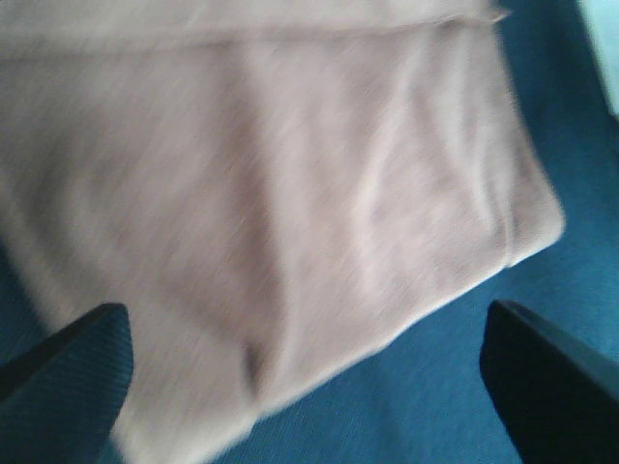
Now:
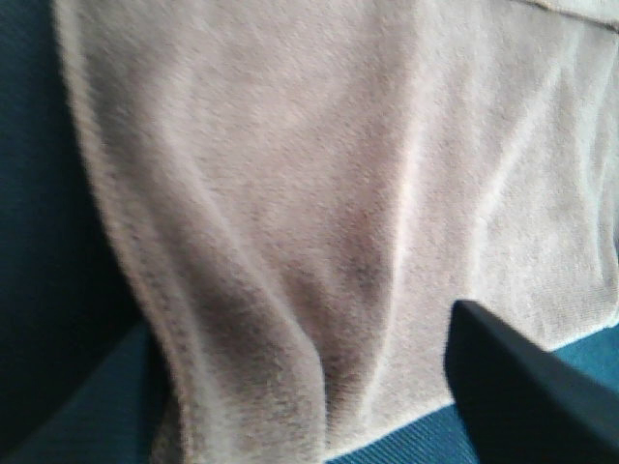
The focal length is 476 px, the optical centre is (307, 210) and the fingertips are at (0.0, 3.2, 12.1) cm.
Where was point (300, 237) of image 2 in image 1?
[200, 270]
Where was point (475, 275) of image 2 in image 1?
[366, 256]
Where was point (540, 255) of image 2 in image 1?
[429, 224]
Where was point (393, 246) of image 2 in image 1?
[283, 252]
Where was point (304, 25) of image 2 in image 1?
[170, 113]
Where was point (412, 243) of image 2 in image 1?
[301, 245]
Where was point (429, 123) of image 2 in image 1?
[294, 153]
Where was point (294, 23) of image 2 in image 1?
[162, 114]
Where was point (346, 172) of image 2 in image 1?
[228, 212]
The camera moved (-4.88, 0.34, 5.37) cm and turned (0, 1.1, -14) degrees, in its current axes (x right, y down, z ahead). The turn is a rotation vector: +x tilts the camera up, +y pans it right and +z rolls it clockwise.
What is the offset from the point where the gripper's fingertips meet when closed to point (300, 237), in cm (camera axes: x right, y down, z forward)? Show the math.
Match in image 1: (200, 270)
Lens distortion: small
Corrected for the turn = (200, 270) rotated by (0, -1.1, 14) degrees = (179, 241)
Parallax in x = 179 - 300 = -121 px
Pixels from centre = 179 - 307 = -128 px
Depth = (focal length · move right - pixels from centre · move ahead) / parallax = (476 · (-4.88) - (-128) · 5.37) / (-121) = (-2322.88 - (-687.36)) / (-121) = -1635.52 / (-121) = 13.5 cm
Right of the camera = (x - centre x) · depth / focal length = (300 - 307) · 13.5 / 476 = -0.2 cm
Down from the camera = (y - centre y) · depth / focal length = (237 - 210) · 13.5 / 476 = 0.8 cm
From the fingertips = (right, down, depth) - fingertips = (-0.2, 0.8, 13.5) - (0.0, 3.2, 12.1) = (-0.2, -2.4, 1.4) cm
Would the fingertips close on that exact spot? no
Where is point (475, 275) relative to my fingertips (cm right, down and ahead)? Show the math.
Match in image 1: (366, 256)
Lens distortion: small
Corrected for the turn = (366, 256) rotated by (0, -1.1, 14) degrees = (344, 268)
Parallax in x = 344 - 475 = -131 px
Pixels from centre = 344 - 307 = 37 px
Depth = (focal length · move right - pixels from centre · move ahead) / parallax = (476 · (-4.88) - 37 · 5.37) / (-131) = (-2322.88 - 198.69) / (-131) = -2521.57 / (-131) = 19.2 cm
Right of the camera = (x - centre x) · depth / focal length = (475 - 307) · 19.2 / 476 = 6.8 cm
Down from the camera = (y - centre y) · depth / focal length = (275 - 210) · 19.2 / 476 = 2.6 cm
From the fingertips = (right, down, depth) - fingertips = (6.8, 2.6, 19.2) - (0.0, 3.2, 12.1) = (6.8, -0.6, 7.1) cm
Would the fingertips close on that exact spot? no
